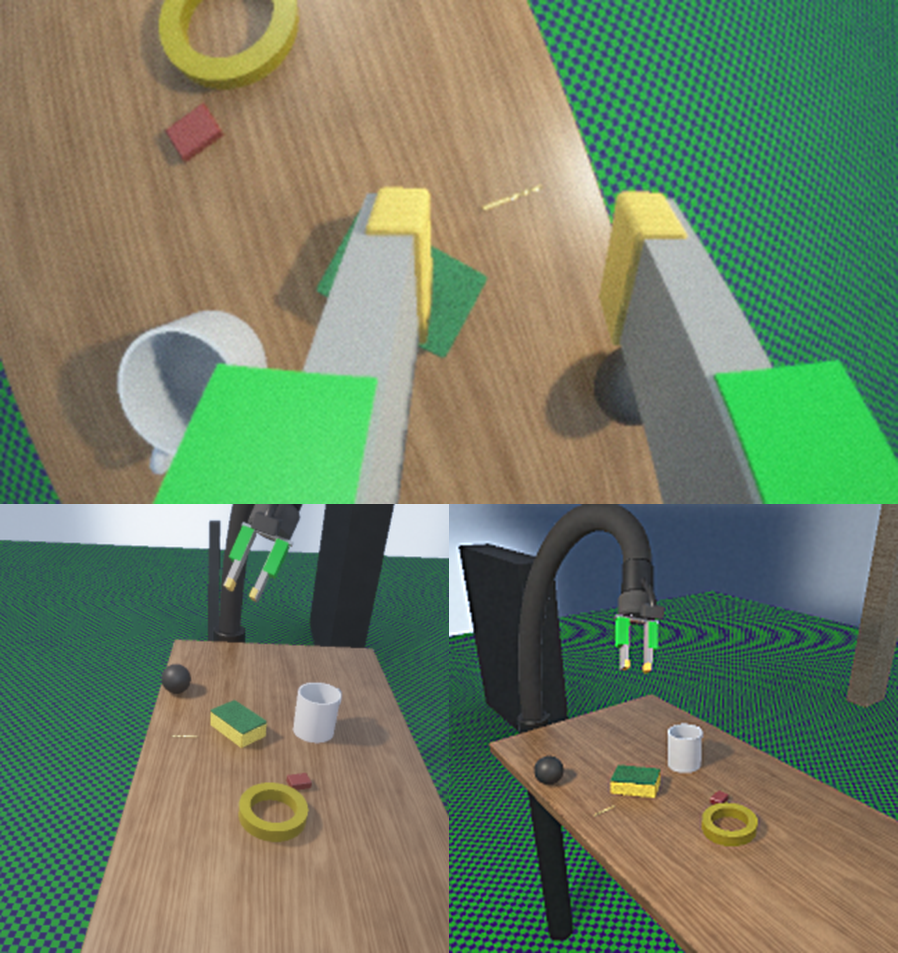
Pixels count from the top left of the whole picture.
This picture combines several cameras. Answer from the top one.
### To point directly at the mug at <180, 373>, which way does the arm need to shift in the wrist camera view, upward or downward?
Down.

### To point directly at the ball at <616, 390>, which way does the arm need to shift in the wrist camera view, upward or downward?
Down.

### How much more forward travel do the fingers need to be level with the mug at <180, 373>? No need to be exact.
0.15 meters.

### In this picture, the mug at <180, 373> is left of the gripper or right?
Left.

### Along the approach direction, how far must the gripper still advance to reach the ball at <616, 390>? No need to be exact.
0.17 meters.

